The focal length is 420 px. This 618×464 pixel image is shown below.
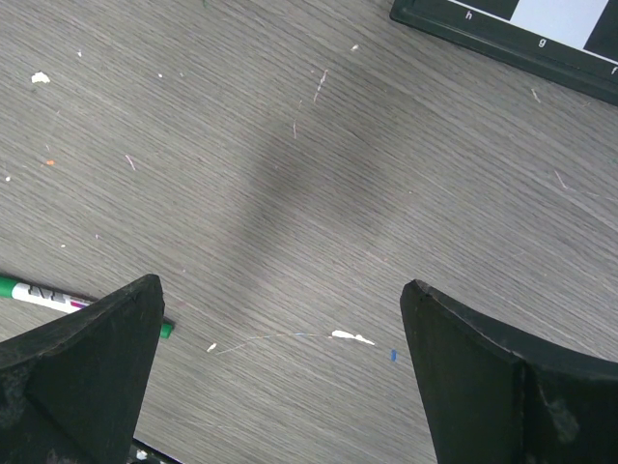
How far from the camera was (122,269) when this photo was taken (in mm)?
251

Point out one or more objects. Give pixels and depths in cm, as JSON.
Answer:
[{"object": "green cap", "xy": [11, 286], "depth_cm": 24.8}, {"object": "black-and-white chessboard", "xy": [561, 40], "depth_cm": 19.3}]

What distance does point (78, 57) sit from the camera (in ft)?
0.715

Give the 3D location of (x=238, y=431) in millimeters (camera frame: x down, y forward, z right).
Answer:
(137, 282, -49)

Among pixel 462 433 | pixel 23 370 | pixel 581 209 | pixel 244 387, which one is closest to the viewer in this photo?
pixel 23 370

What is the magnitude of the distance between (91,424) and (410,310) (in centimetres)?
9.8

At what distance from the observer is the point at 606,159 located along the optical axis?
22.6cm

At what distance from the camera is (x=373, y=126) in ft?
0.737

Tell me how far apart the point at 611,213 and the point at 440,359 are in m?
0.183

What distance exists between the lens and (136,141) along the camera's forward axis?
230mm

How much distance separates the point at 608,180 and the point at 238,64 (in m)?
0.206

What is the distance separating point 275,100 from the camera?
222 mm

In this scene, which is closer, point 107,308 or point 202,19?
point 107,308

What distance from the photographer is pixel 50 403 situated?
0.077 meters

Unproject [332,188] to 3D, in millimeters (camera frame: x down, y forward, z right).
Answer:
(-24, 234, 13)

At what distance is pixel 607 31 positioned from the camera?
191mm

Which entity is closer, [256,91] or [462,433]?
[462,433]

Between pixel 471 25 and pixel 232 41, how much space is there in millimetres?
116
